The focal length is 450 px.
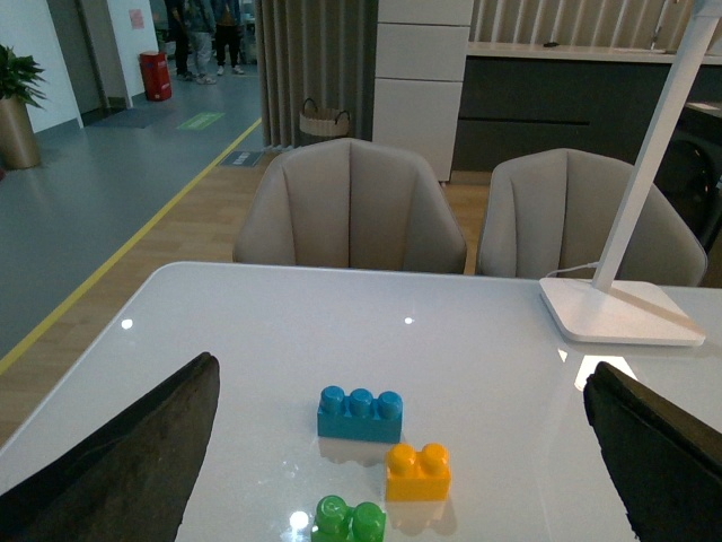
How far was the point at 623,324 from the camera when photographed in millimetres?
710

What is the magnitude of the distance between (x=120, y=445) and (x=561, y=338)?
0.733 meters

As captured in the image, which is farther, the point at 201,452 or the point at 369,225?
the point at 369,225

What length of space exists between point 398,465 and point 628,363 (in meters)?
0.431

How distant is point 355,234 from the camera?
977mm

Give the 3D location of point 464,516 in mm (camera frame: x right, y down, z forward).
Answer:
(104, 238, 443)

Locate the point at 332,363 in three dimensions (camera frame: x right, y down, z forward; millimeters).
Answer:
(-39, 122, 640)

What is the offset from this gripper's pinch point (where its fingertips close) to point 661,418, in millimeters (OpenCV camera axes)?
(44, 4, -23)

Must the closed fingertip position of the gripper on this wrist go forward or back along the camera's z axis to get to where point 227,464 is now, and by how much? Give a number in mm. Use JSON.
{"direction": "forward", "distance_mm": 390}

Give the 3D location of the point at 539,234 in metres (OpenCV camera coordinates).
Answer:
(0.377, -0.089, 0.940)

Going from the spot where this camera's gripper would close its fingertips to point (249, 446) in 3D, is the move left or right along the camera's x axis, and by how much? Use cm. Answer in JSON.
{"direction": "left", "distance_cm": 13.4}

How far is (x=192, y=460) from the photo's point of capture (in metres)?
0.087

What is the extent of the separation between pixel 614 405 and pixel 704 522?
0.023 metres

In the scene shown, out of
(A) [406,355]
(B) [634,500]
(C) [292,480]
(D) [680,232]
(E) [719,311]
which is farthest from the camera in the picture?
(D) [680,232]

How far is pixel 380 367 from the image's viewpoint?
0.635 metres

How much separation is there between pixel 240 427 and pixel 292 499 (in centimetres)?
11.6

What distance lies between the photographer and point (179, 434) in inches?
3.19

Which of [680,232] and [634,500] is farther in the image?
[680,232]

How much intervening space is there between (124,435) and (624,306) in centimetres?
83.5

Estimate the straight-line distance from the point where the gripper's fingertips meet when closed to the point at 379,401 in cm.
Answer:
41.2

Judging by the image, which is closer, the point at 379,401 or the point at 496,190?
the point at 379,401

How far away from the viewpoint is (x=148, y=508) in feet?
0.241

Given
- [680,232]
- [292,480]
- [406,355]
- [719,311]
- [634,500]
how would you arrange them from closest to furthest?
[634,500] < [292,480] < [406,355] < [719,311] < [680,232]

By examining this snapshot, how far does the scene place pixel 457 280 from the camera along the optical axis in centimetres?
84.9

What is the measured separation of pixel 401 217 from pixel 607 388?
871 mm

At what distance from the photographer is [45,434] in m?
0.522

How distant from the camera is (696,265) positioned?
89.3 centimetres
